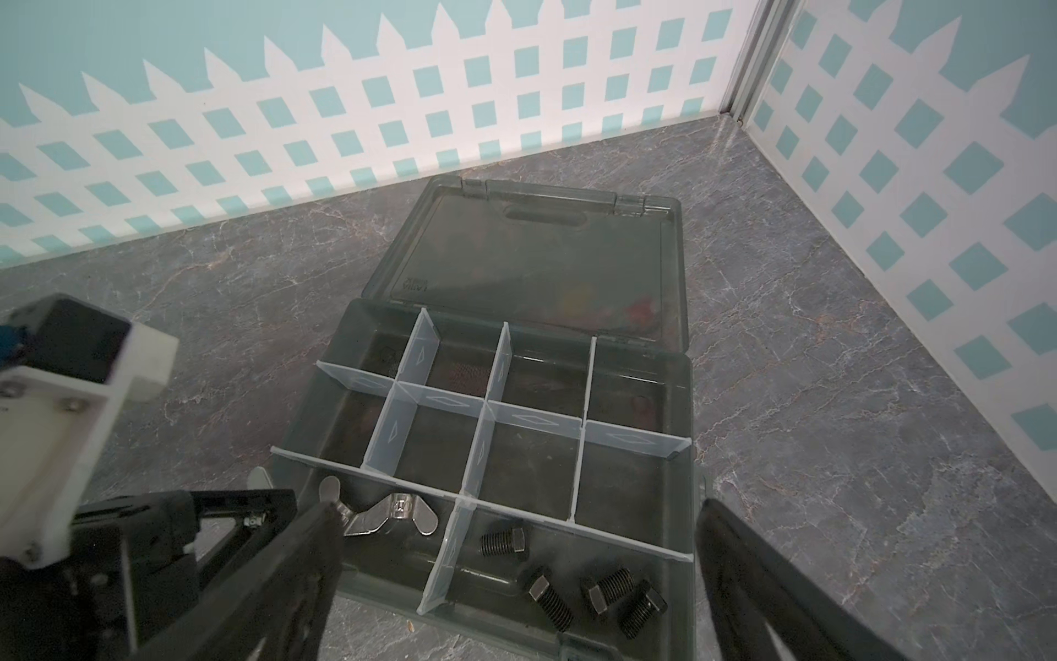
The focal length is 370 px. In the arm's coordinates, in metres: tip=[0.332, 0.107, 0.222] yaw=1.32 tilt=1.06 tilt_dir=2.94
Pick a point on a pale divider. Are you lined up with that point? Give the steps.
Pale divider: at (435, 590)
Spot straight below the gripper: (546, 567)
Error right in the image ≈ -0.071 m
Error up in the image ≈ -0.013 m
Image right, in the arm's axes = (cos(yaw), sin(yaw)) = (cos(1.32), sin(1.32)) = (0.248, 0.969)
Image up, in the arm's axes = (-sin(yaw), cos(yaw)) = (-0.969, 0.248)
Move = error right * image right + error up * image up = -0.071 * (0.248, 0.969) + (-0.013) * (-0.969, 0.248) = (-0.005, -0.072) m
Goal = tip + move = (0.332, 0.107) + (-0.005, -0.072) = (0.327, 0.035) m
Length of the move = sqrt((-0.005)^2 + (-0.072)^2) = 0.072 m
Lined up (within 0.02 m)? 0.072 >= 0.02, so no
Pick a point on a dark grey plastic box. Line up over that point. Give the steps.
Dark grey plastic box: at (504, 432)
Spot straight below the gripper: (546, 567)
Error right in the image ≈ -0.034 m
Error up in the image ≈ 0.091 m
Image right, in the arm's axes = (cos(yaw), sin(yaw)) = (cos(1.32), sin(1.32)) = (0.248, 0.969)
Image up, in the arm's axes = (-sin(yaw), cos(yaw)) = (-0.969, 0.248)
Move = error right * image right + error up * image up = -0.034 * (0.248, 0.969) + 0.091 * (-0.969, 0.248) = (-0.097, -0.010) m
Goal = tip + move = (0.332, 0.107) + (-0.097, -0.010) = (0.235, 0.097) m
Length of the move = sqrt((-0.097)^2 + (-0.010)^2) = 0.098 m
Already lined up (within 0.02 m)? 0.098 >= 0.02, so no
